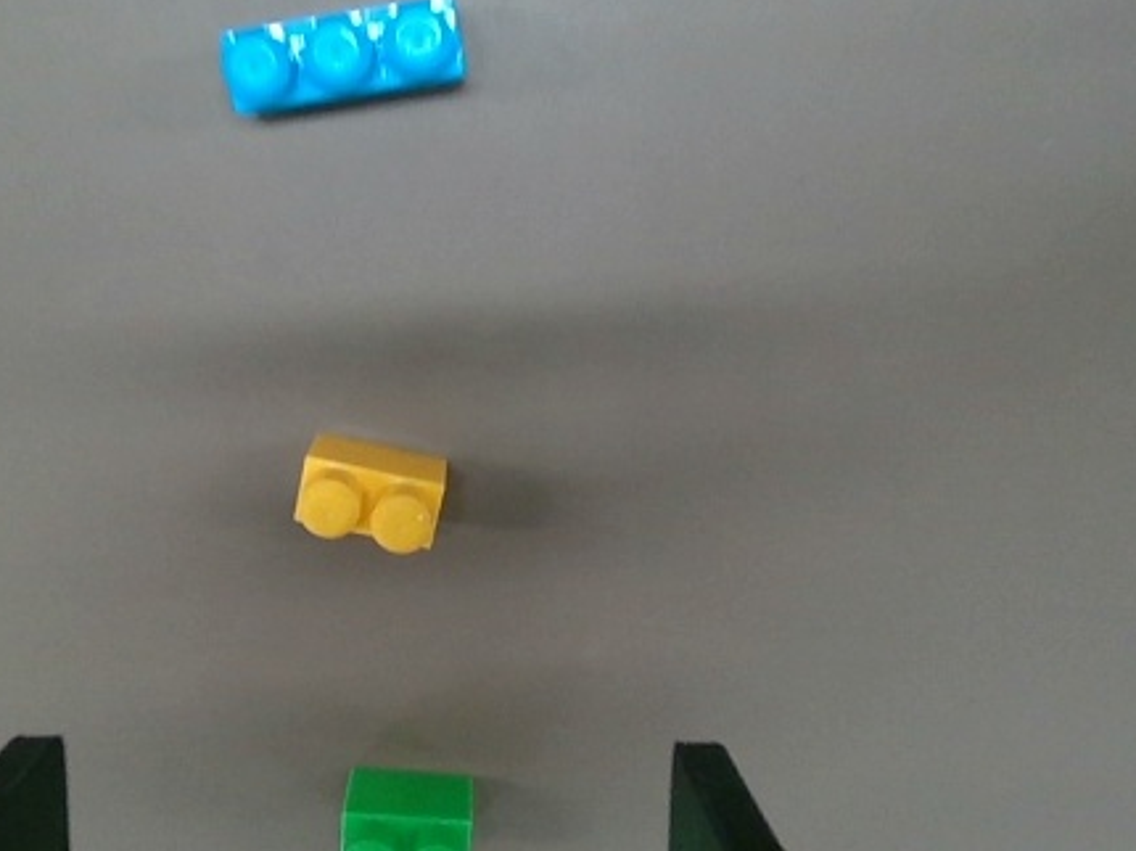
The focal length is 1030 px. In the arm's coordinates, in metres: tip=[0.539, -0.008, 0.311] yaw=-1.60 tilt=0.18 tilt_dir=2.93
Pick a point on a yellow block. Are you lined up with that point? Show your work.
Yellow block: pixel (363, 490)
Where the gripper would land: (438, 332)
Gap right in the image ≈ -0.033 m
Gap up in the image ≈ -0.061 m
Image right, in the arm's axes = (cos(yaw), sin(yaw)) = (cos(-1.60), sin(-1.60)) = (-0.029, -1.000)
Image up, in the arm's axes = (-sin(yaw), cos(yaw)) = (1.000, -0.029)
Move = gap right × image right + gap up × image up = -0.033 × (-0.029, -1.000) + (-0.061) × (1.000, -0.029) = (-0.060, 0.035) m
Goal = tip + move = (0.539, -0.008) + (-0.060, 0.035) = (0.479, 0.027) m
Length of the move = √((-0.060)² + 0.035²) = 0.069 m
Lined up (within 0.02 m)? 0.069 ≥ 0.02, so no
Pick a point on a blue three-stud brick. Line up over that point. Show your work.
Blue three-stud brick: pixel (392, 48)
Where the gripper would land: (438, 332)
Gap right in the image ≈ -0.015 m
Gap up in the image ≈ 0.123 m
Image right, in the arm's axes = (cos(yaw), sin(yaw)) = (cos(-1.60), sin(-1.60)) = (-0.029, -1.000)
Image up, in the arm's axes = (-sin(yaw), cos(yaw)) = (1.000, -0.029)
Move = gap right × image right + gap up × image up = -0.015 × (-0.029, -1.000) + 0.123 × (1.000, -0.029) = (0.123, 0.011) m
Goal = tip + move = (0.539, -0.008) + (0.123, 0.011) = (0.662, 0.003) m
Length of the move = √(0.123² + 0.011²) = 0.123 m
Lined up before the move (within 0.02 m)? 0.123 ≥ 0.02, so no
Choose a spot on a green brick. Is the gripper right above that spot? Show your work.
Green brick: pixel (405, 815)
Where the gripper would land: (438, 332)
Gap right in the image ≈ -0.019 m
Gap up in the image ≈ -0.230 m
Image right, in the arm's axes = (cos(yaw), sin(yaw)) = (cos(-1.60), sin(-1.60)) = (-0.029, -1.000)
Image up, in the arm's axes = (-sin(yaw), cos(yaw)) = (1.000, -0.029)
Move = gap right × image right + gap up × image up = -0.019 × (-0.029, -1.000) + (-0.230) × (1.000, -0.029) = (-0.229, 0.026) m
Goal = tip + move = (0.539, -0.008) + (-0.229, 0.026) = (0.310, 0.018) m
Length of the move = √((-0.229)² + 0.026²) = 0.230 m
Lined up (within 0.02 m)? 0.230 ≥ 0.02, so no
